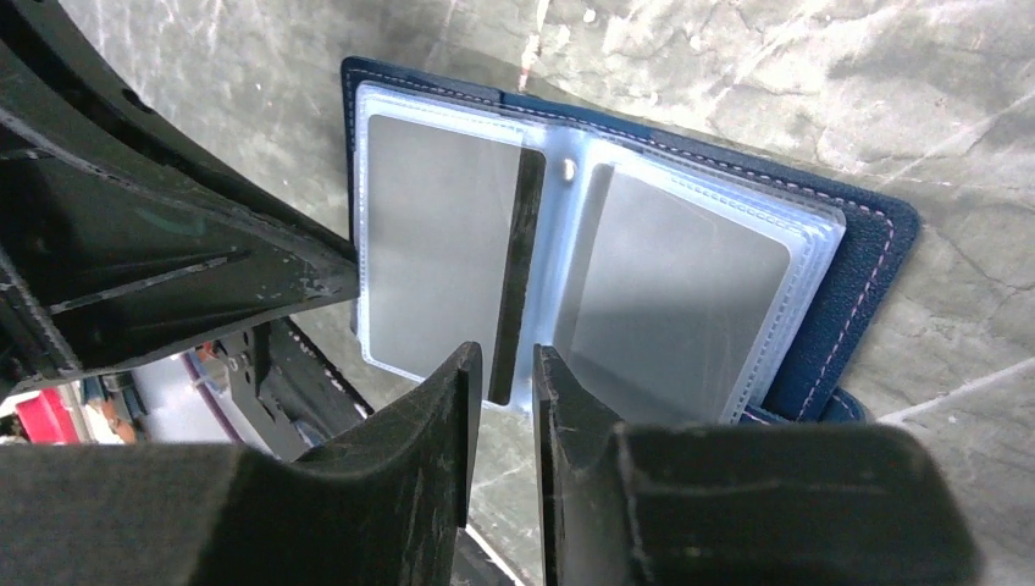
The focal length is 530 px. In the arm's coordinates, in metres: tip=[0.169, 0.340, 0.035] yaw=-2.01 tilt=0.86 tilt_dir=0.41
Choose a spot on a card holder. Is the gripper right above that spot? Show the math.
Card holder: pixel (562, 134)
Where the gripper would land: (560, 329)
Gap right in the picture ~ 0.008 m
Gap up in the picture ~ 0.060 m
Picture right, in the arm's axes = (cos(yaw), sin(yaw)) = (cos(-2.01), sin(-2.01)) = (-0.425, -0.905)
Picture up, in the arm's axes = (-sin(yaw), cos(yaw)) = (0.905, -0.425)
Move = gap right * picture right + gap up * picture up = 0.008 * (-0.425, -0.905) + 0.060 * (0.905, -0.425) = (0.051, -0.033) m
New position = tip + move = (0.169, 0.340) + (0.051, -0.033) = (0.220, 0.307) m
Length of the move = sqrt(0.051**2 + (-0.033)**2) = 0.061 m
Lined up (within 0.02 m)? 0.061 >= 0.02, so no
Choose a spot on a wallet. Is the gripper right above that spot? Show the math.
Wallet: pixel (580, 232)
Where the gripper would land: (560, 329)
Gap right in the picture ~ 0.015 m
Gap up in the picture ~ 0.036 m
Picture right, in the arm's axes = (cos(yaw), sin(yaw)) = (cos(-2.01), sin(-2.01)) = (-0.425, -0.905)
Picture up, in the arm's axes = (-sin(yaw), cos(yaw)) = (0.905, -0.425)
Move = gap right * picture right + gap up * picture up = 0.015 * (-0.425, -0.905) + 0.036 * (0.905, -0.425) = (0.026, -0.029) m
New position = tip + move = (0.169, 0.340) + (0.026, -0.029) = (0.195, 0.311) m
Length of the move = sqrt(0.026**2 + (-0.029)**2) = 0.039 m
Lined up (within 0.02 m)? 0.039 >= 0.02, so no
